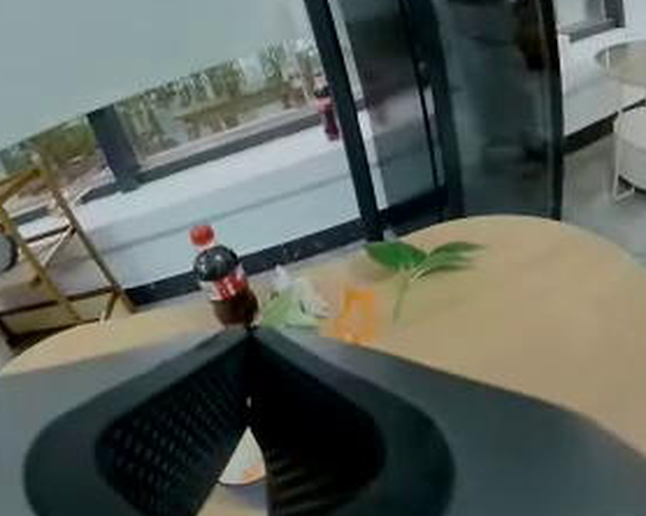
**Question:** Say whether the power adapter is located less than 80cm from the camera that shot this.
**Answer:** I don't see any power adapter in this image.

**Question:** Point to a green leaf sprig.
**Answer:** (421, 259)

